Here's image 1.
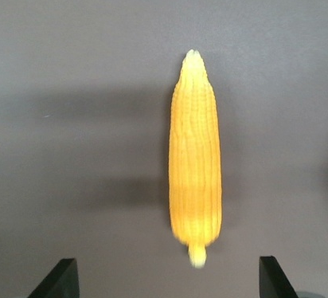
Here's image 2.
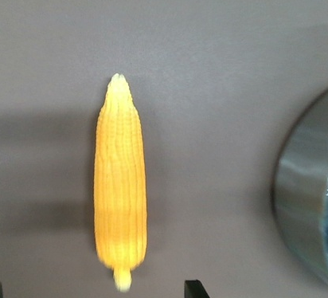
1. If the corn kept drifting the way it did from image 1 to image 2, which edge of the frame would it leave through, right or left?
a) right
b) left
b) left
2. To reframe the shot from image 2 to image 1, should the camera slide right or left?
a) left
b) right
a) left
